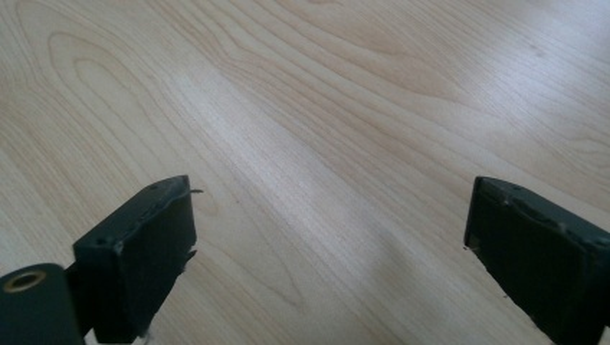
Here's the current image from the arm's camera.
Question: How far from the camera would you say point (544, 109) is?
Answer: 0.165 m

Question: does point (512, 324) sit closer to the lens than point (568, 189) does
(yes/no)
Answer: yes

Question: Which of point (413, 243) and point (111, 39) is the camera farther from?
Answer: point (111, 39)

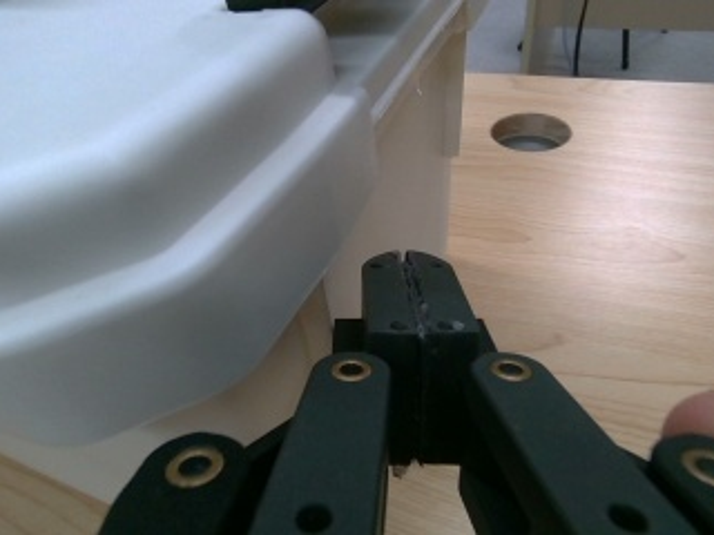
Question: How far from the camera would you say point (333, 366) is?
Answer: 0.075 m

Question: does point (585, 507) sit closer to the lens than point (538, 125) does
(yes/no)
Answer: yes

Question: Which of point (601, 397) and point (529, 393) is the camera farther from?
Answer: point (601, 397)

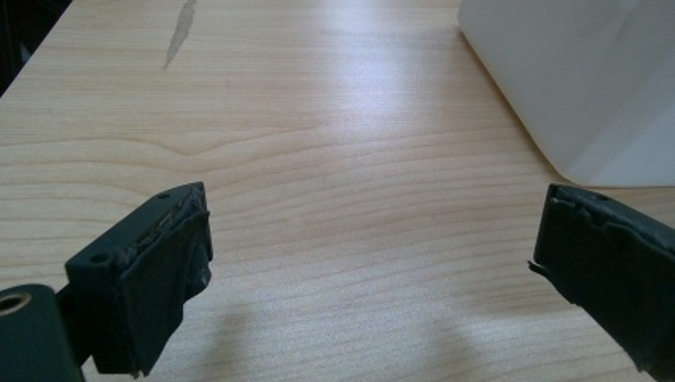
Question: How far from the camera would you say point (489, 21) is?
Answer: 0.197 m

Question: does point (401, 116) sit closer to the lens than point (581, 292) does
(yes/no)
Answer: no

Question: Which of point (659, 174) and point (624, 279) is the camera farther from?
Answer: point (659, 174)

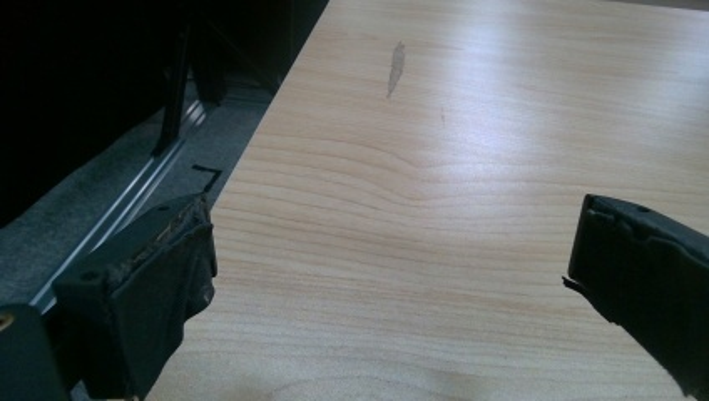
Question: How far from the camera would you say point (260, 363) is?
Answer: 0.114 m

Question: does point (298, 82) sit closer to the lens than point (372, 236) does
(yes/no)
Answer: no

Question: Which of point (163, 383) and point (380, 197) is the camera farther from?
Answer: point (380, 197)

